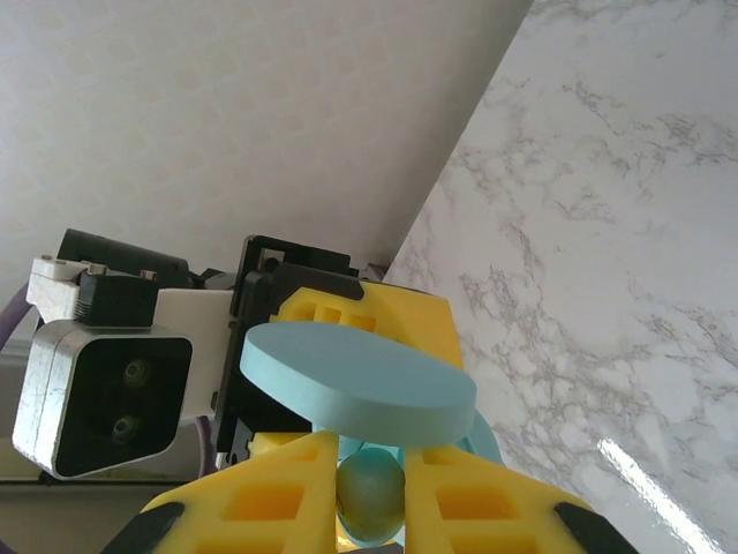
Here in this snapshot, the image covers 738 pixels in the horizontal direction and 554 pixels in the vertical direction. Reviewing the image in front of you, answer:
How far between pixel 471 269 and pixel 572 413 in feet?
0.75

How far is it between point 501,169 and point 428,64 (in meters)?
0.21

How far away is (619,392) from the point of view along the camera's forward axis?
1.323ft

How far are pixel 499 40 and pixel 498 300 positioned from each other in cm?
42.7

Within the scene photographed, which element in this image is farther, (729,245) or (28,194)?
(28,194)

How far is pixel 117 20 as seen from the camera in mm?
513

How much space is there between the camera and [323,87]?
64.1cm

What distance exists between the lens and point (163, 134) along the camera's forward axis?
1.954 feet

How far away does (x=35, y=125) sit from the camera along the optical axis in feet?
1.77

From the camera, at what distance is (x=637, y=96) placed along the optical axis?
45.4 centimetres

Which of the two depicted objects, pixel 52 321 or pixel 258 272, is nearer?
pixel 52 321

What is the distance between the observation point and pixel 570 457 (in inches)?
16.85

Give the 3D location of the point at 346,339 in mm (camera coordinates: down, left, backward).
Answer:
(14, 5, -107)

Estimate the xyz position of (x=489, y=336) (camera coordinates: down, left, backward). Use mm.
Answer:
(67, -145, -549)

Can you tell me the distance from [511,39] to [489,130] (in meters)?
0.19

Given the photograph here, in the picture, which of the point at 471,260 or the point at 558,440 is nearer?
the point at 558,440

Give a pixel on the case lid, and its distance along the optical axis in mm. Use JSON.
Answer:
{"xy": [358, 387], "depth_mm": 83}

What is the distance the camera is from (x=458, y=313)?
0.60m
